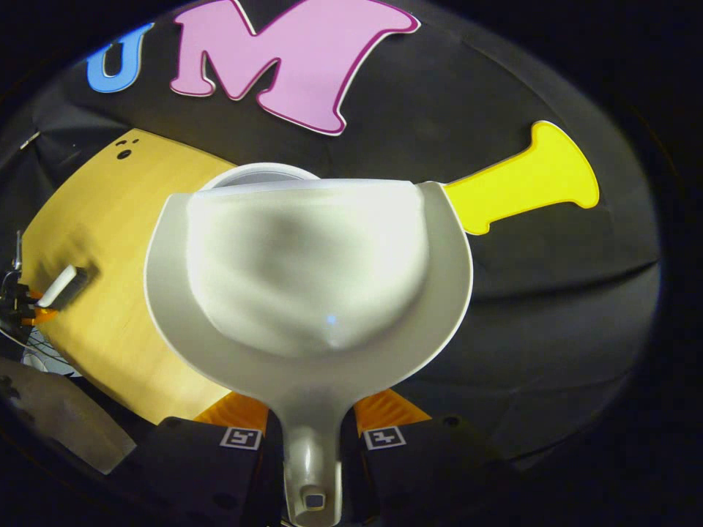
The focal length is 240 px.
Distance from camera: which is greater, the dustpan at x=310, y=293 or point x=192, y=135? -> That's point x=192, y=135.
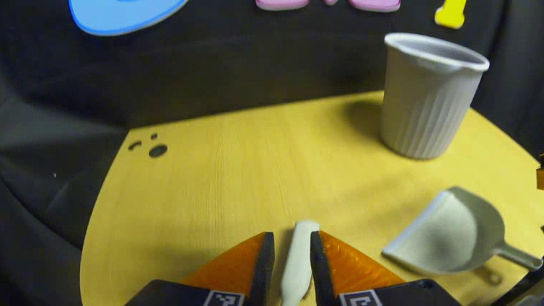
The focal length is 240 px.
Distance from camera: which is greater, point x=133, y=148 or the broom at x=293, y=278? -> That's point x=133, y=148.
